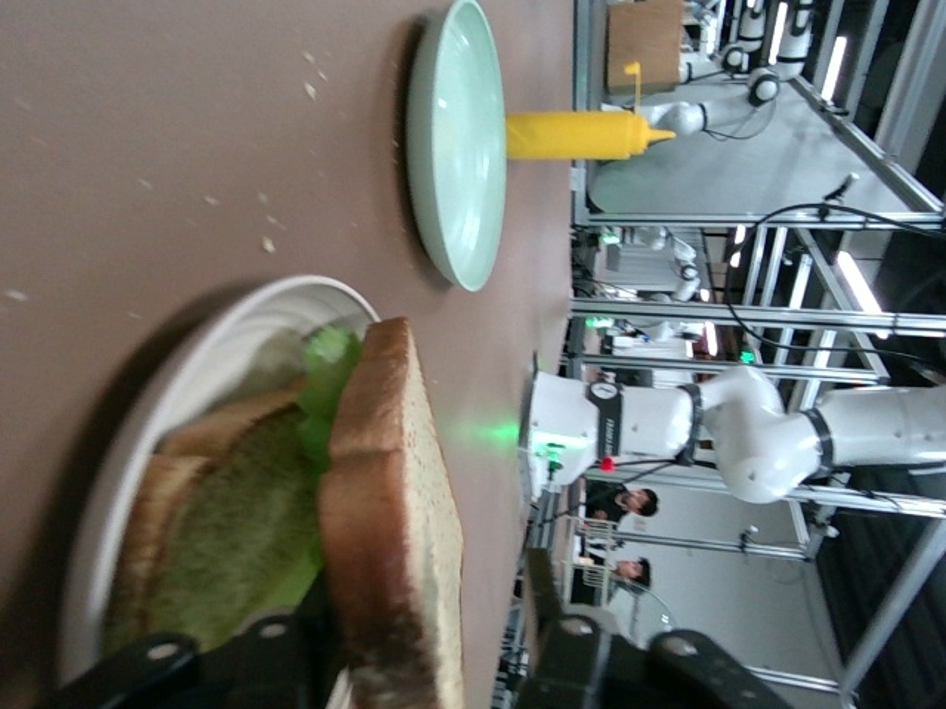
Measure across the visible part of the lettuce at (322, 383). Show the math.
Real size ≈ 5.0 cm
Edge pixels: (303, 448), (339, 326)
Size in the image = √((339 − 303)² + (448 − 326)²) = 127 px
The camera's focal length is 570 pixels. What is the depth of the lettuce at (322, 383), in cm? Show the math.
Depth = focal length × real size / size in the image = 570 × 5.0 / 127 = 22.4 cm
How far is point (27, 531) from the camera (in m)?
0.14
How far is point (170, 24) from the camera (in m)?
0.18
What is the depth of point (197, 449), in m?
0.18
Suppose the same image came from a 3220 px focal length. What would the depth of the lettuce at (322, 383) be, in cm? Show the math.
Depth = focal length × real size / size in the image = 3220 × 5.0 / 127 = 126.8 cm
